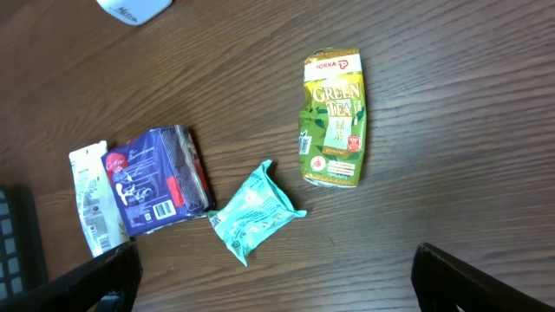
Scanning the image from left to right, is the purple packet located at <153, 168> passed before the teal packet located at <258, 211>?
Yes.

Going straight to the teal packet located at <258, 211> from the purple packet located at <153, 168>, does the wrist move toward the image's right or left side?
Right.

